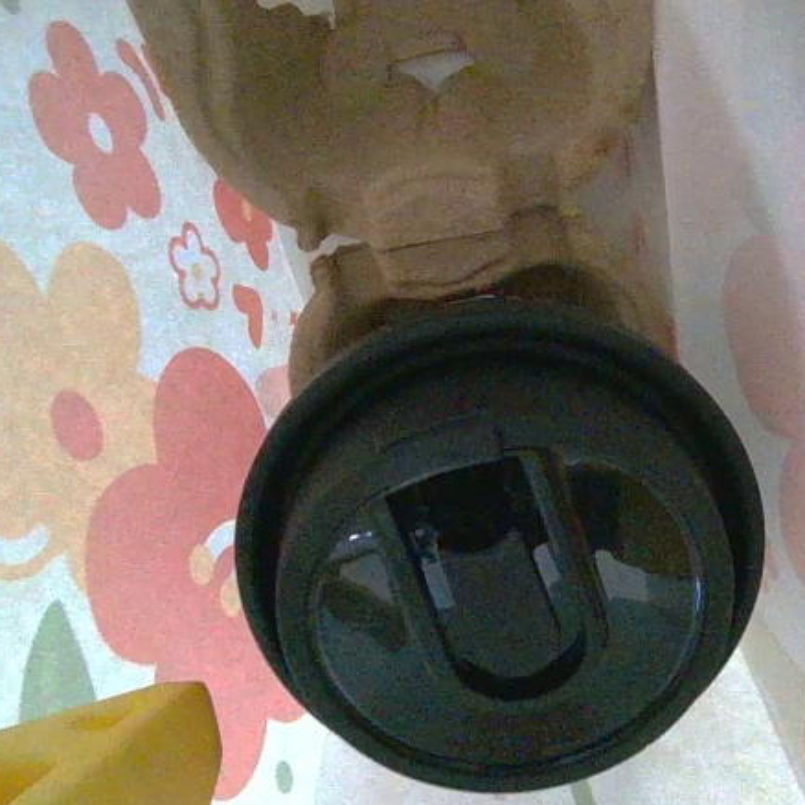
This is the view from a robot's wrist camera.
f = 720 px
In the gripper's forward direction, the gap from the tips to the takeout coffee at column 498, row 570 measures 2cm.
